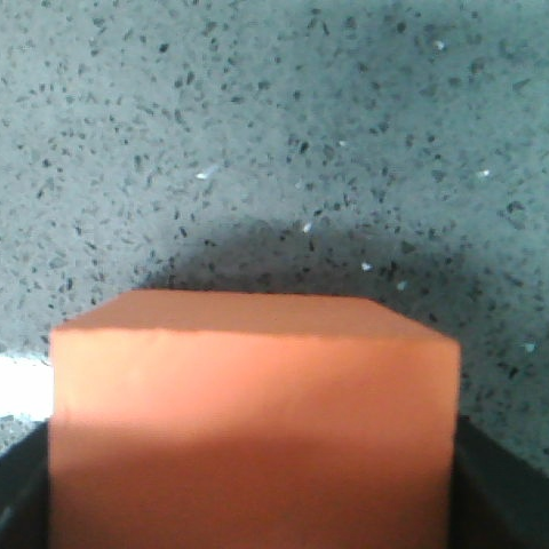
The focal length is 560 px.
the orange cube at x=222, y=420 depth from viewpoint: 0.078 m
